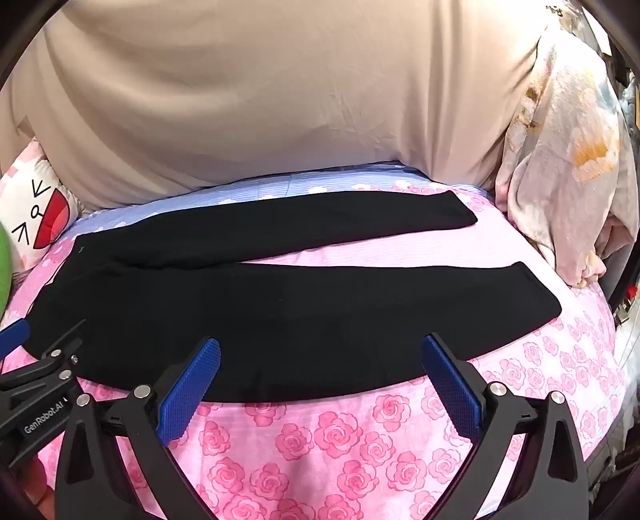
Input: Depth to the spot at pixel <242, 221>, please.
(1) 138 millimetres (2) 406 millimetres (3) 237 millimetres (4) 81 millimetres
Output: (2)
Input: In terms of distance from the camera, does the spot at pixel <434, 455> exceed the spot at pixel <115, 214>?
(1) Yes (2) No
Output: (2)
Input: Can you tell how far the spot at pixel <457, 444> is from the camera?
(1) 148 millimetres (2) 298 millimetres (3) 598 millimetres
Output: (1)
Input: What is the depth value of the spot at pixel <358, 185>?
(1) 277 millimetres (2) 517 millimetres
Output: (2)
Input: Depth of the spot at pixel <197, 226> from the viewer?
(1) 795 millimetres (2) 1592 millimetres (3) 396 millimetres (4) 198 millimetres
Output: (3)
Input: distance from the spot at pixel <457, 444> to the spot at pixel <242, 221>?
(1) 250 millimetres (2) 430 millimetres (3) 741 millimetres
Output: (2)
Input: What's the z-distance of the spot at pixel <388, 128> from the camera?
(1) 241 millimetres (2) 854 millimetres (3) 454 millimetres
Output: (3)
